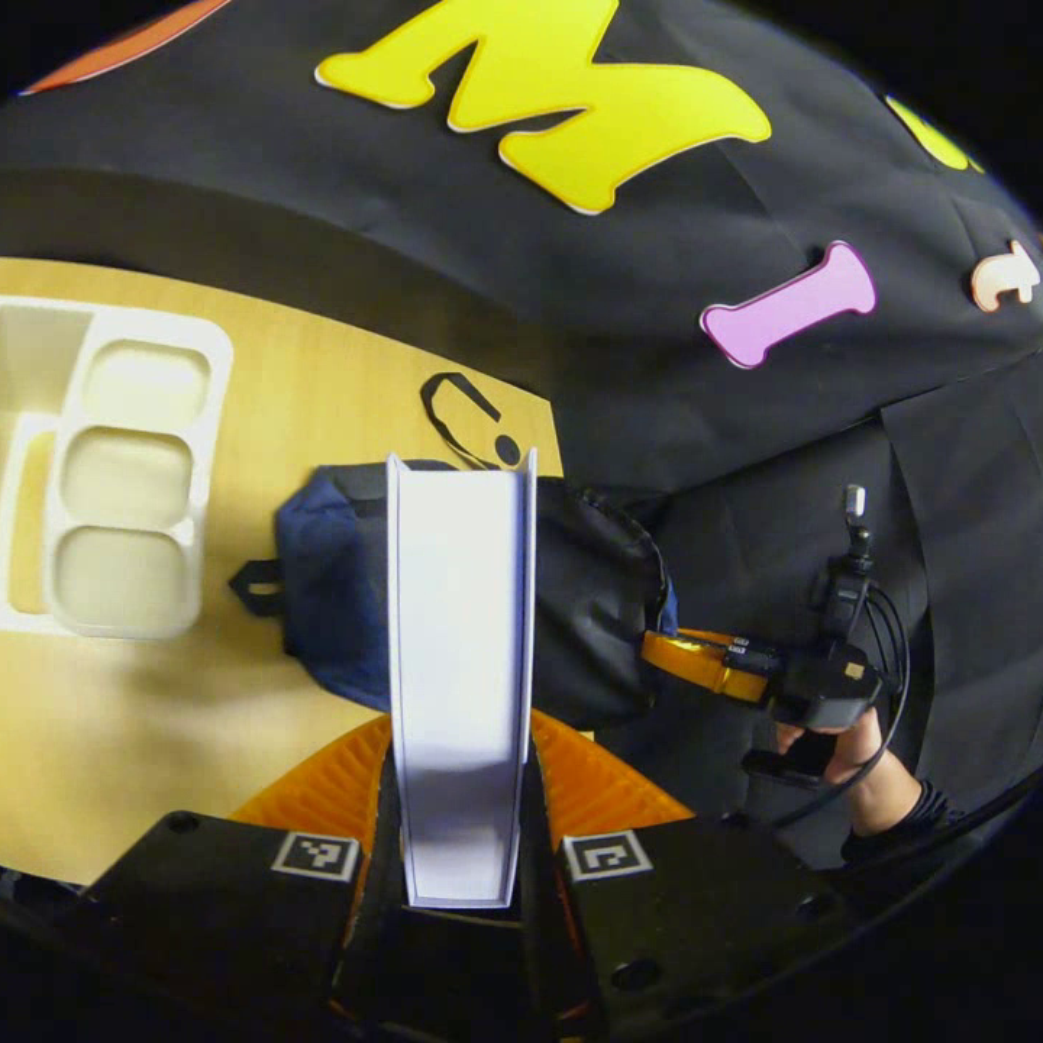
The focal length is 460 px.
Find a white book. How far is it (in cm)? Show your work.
Location: (461, 512)
Edges: (390, 679), (529, 679)
Apparent size = 529 - 390 = 139 px
True size ≈ 3.6 cm
Distance from the camera = focal length * true size / apparent size = 460 * 3.6 / 139 = 11.9 cm
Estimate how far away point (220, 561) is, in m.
0.402
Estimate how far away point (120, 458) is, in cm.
23.0
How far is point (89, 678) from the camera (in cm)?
27.4
